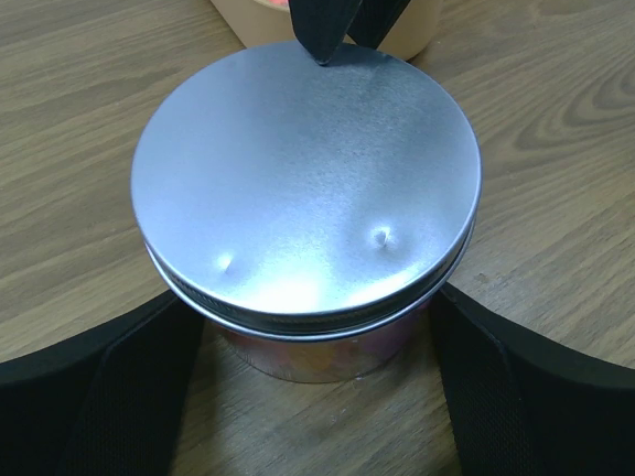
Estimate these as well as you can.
How wide does the hand have to open to take the silver lid seen at (x=309, y=186)?
a) 2.3 cm
b) 7.6 cm
c) 4.2 cm
b
Estimate the camera's range to the silver lid seen at (x=309, y=186).
a) 4.7 cm
b) 9.4 cm
c) 37.3 cm
d) 18.7 cm
b
